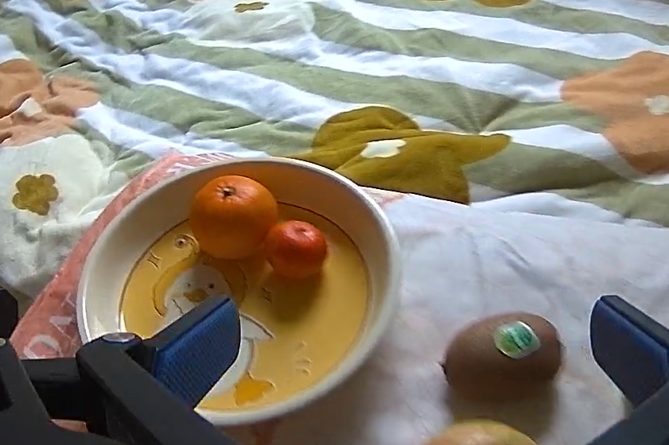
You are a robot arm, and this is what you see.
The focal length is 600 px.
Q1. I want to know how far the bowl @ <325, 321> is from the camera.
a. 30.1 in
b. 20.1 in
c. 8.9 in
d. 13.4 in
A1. d

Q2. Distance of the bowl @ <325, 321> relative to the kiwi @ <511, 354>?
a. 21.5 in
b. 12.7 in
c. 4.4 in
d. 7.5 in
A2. c

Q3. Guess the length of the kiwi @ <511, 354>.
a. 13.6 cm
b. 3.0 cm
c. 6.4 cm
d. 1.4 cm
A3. c

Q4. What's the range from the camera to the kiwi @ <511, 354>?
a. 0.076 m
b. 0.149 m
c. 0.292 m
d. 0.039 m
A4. c

